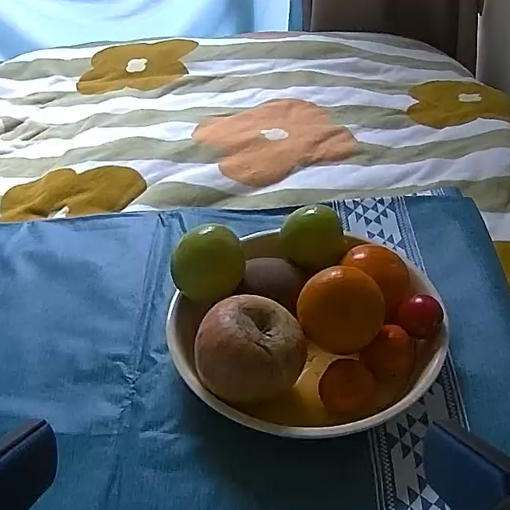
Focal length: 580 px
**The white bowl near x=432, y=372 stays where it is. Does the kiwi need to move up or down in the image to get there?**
down

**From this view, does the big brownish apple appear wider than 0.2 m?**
No.

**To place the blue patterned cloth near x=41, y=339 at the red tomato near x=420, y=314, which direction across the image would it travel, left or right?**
right

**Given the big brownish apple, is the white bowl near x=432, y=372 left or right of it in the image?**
right

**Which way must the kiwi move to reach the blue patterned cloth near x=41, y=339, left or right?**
left

